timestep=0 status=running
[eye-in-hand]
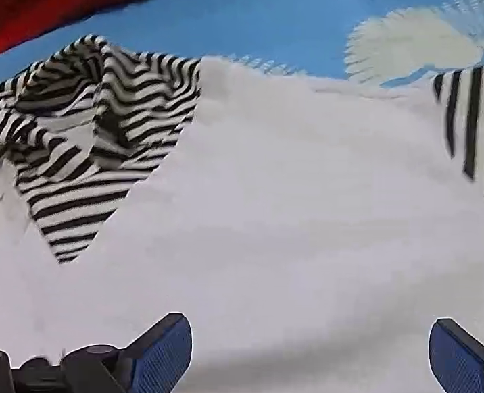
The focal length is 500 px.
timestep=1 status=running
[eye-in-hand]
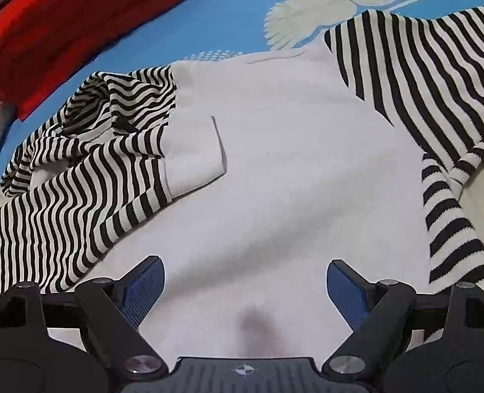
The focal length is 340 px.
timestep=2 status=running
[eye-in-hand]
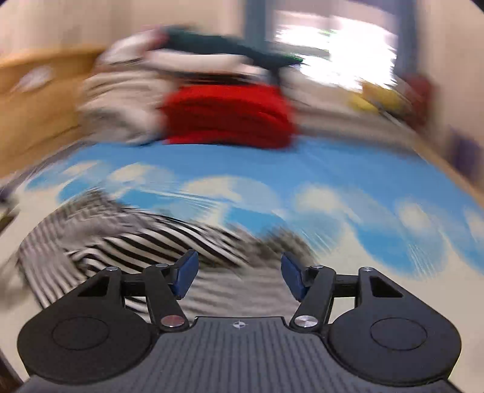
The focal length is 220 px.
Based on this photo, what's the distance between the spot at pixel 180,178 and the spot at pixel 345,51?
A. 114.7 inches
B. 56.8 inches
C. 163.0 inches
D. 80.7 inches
D.
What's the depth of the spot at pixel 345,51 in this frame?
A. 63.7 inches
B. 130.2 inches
A.
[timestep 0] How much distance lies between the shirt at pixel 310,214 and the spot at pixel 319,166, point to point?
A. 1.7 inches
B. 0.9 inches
A.
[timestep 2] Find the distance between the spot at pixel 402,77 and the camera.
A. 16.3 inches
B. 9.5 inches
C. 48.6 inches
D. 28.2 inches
C.
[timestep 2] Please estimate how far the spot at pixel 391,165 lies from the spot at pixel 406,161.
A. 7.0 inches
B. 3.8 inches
A.
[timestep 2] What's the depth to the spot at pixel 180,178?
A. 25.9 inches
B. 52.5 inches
A.
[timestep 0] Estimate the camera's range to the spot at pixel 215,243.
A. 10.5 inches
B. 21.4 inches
A.
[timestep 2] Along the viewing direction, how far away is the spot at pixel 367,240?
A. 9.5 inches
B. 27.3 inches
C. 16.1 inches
C.
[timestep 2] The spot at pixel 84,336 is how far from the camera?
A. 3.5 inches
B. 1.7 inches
B.
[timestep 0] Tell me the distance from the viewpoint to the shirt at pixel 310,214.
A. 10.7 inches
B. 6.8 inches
A.
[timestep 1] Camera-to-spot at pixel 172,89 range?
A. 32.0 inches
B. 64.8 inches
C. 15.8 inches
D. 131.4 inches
C.
